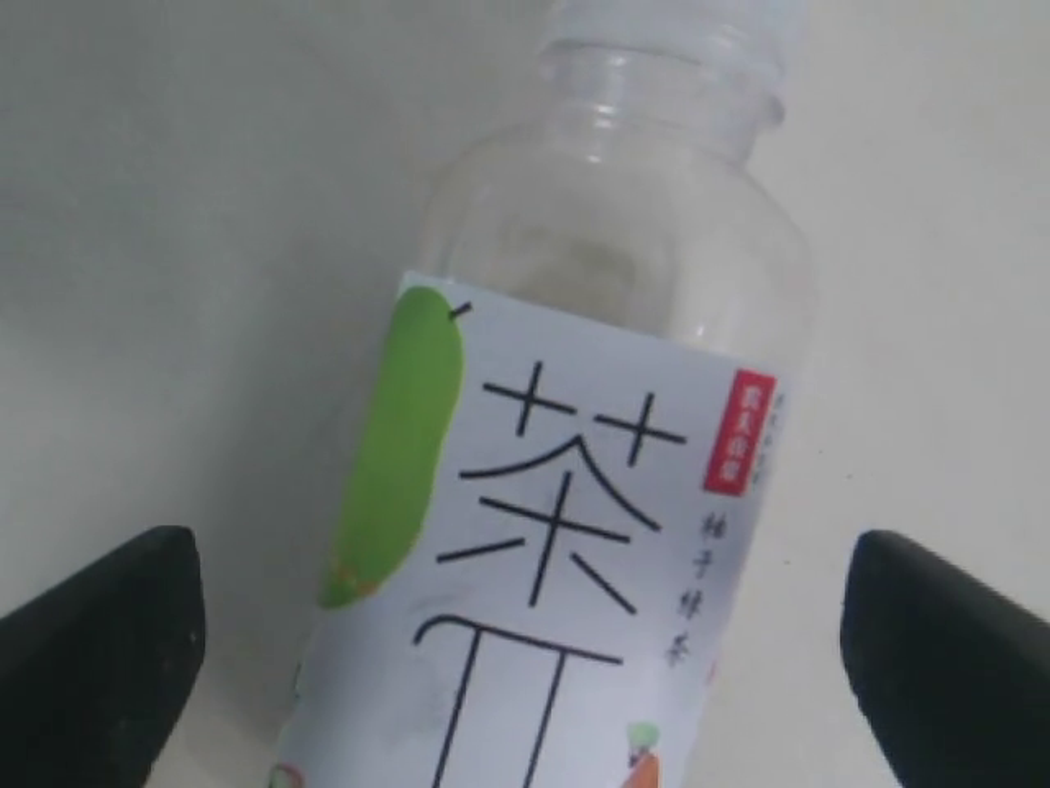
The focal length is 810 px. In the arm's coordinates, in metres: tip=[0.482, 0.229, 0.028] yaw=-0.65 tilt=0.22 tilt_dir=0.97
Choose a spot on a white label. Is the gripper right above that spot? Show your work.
White label: at (542, 655)
Where the gripper would land: (518, 578)
Gap right in the picture ≈ 0.004 m
Gap up in the picture ≈ -0.005 m
Picture right, in the arm's axes = (cos(yaw), sin(yaw)) = (cos(-0.65), sin(-0.65)) = (0.796, -0.605)
Picture up, in the arm's axes = (-sin(yaw), cos(yaw)) = (0.605, 0.796)
Move = gap right × picture right + gap up × picture up = 0.004 × (0.796, -0.605) + (-0.005) × (0.605, 0.796) = (0.000, -0.006) m
New position = tip + move = (0.482, 0.229) + (0.000, -0.006) = (0.482, 0.223) m
Length of the move = √(0.000² + (-0.006)²) = 0.006 m
Lined up (within 0.02 m)? 0.006 < 0.02, so yes
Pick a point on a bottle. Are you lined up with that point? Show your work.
Bottle: at (614, 279)
Where the gripper would land: (518, 578)
Gap right in the picture ≈ 0.013 m
Gap up in the picture ≈ 0.045 m
Picture right, in the arm's axes = (cos(yaw), sin(yaw)) = (cos(-0.65), sin(-0.65)) = (0.796, -0.605)
Picture up, in the arm's axes = (-sin(yaw), cos(yaw)) = (0.605, 0.796)
Move = gap right × picture right + gap up × picture up = 0.013 × (0.796, -0.605) + 0.045 × (0.605, 0.796) = (0.038, 0.028) m
New position = tip + move = (0.482, 0.229) + (0.038, 0.028) = (0.520, 0.257) m
Length of the move = √(0.038² + 0.028²) = 0.047 m
Lined up (within 0.02 m)? 0.047 ≥ 0.02, so no
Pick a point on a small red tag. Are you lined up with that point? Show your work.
Small red tag: at (750, 429)
Where the gripper would land: (518, 578)
Gap right in the picture ≈ 0.031 m
Gap up in the picture ≈ 0.026 m
Picture right, in the arm's axes = (cos(yaw), sin(yaw)) = (cos(-0.65), sin(-0.65)) = (0.796, -0.605)
Picture up, in the arm's axes = (-sin(yaw), cos(yaw)) = (0.605, 0.796)
Move = gap right × picture right + gap up × picture up = 0.031 × (0.796, -0.605) + 0.026 × (0.605, 0.796) = (0.040, 0.002) m
New position = tip + move = (0.482, 0.229) + (0.040, 0.002) = (0.522, 0.231) m
Length of the move = √(0.040² + 0.002²) = 0.040 m
Lined up (within 0.02 m)? 0.040 ≥ 0.02, so no
